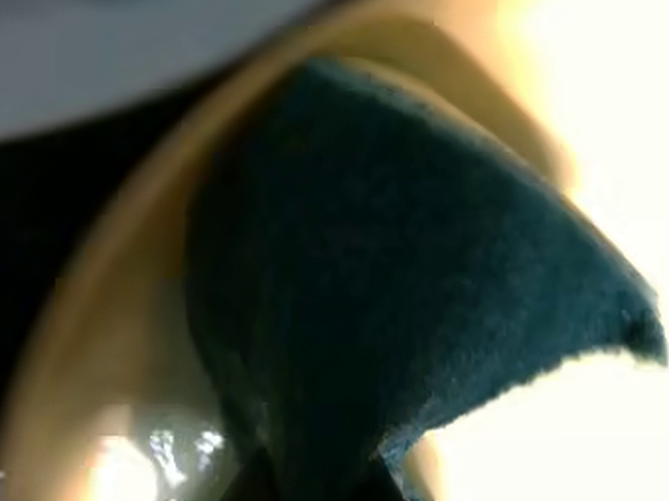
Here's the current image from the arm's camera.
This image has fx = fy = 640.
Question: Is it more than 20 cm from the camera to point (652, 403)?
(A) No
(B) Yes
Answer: (A)

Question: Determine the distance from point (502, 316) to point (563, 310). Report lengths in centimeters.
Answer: 1.1 cm

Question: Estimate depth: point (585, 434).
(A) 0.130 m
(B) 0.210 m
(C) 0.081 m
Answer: (A)

